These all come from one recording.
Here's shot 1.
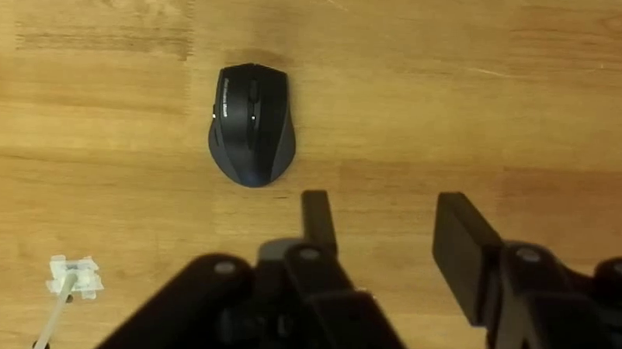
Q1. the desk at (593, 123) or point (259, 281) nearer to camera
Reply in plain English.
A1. Point (259, 281) is closest.

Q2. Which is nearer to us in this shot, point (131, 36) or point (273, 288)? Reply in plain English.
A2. Point (273, 288) is nearer.

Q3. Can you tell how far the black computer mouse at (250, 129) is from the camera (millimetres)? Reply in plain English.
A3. Approximately 448 millimeters.

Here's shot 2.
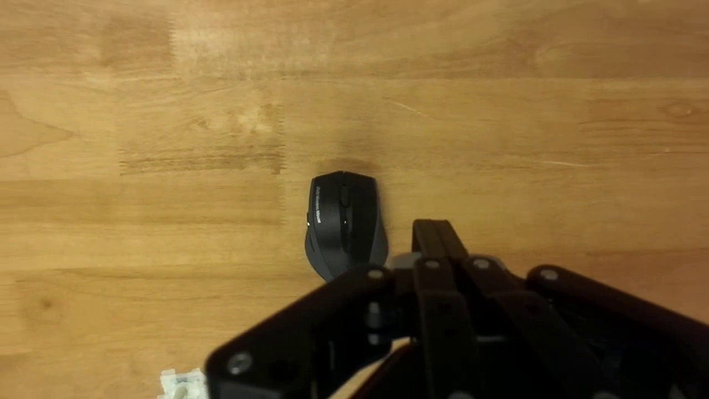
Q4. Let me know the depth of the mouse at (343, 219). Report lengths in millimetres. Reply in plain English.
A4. Somewhere near 331 millimeters.

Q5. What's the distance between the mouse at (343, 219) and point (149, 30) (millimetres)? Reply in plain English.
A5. Around 212 millimeters, point to point.

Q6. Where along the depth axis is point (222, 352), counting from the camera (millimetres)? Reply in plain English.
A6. The depth is 89 millimeters.

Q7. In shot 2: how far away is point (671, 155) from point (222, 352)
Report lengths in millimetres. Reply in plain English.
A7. That's roughly 422 millimeters.

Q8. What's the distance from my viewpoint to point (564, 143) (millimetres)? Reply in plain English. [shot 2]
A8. Somewhere near 356 millimeters.

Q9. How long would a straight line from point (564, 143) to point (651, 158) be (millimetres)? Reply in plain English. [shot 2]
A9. roughly 83 millimeters

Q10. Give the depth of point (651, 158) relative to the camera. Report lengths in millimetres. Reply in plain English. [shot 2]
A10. Its depth is about 364 millimeters.

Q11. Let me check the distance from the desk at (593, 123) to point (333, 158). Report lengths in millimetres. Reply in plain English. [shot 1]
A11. 226 millimeters or so.

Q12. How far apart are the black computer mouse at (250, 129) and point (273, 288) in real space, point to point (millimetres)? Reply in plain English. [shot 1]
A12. Looks like 333 millimeters.

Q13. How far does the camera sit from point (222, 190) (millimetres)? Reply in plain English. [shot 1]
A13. That's 490 millimeters.

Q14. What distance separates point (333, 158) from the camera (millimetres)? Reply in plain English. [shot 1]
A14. Estimated at 491 millimeters.

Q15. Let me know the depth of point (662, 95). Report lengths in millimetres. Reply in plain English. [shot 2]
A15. Point (662, 95) sits about 353 millimeters away.

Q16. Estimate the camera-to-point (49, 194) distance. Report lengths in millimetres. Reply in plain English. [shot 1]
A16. Maybe 473 millimeters.

